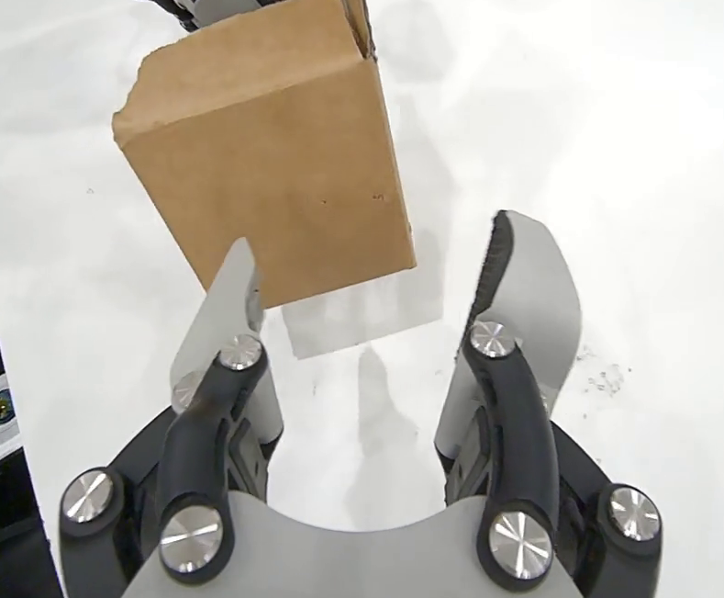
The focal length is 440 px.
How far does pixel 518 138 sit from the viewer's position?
0.802ft

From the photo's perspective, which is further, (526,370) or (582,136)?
(582,136)

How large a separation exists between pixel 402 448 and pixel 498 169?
154 mm

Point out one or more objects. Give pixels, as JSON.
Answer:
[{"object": "carton", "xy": [272, 153]}]

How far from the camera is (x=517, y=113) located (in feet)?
0.81

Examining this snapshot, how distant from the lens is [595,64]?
24.7 cm

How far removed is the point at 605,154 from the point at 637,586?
224 mm

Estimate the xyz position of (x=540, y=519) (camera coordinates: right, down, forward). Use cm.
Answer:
(2.5, 3.1, 6.5)

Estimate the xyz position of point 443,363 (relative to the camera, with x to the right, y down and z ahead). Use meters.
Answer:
(0.038, 0.033, 0.224)

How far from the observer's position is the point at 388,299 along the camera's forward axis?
23.6 cm

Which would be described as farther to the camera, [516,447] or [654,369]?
[654,369]

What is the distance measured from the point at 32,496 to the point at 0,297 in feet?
1.51

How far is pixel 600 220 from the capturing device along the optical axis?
0.23m

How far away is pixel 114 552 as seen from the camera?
2.76 inches

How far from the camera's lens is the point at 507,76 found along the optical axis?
10.05 inches

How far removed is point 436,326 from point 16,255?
26.7cm

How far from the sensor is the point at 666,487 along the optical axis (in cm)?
19.3

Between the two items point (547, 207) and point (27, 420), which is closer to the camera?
point (547, 207)
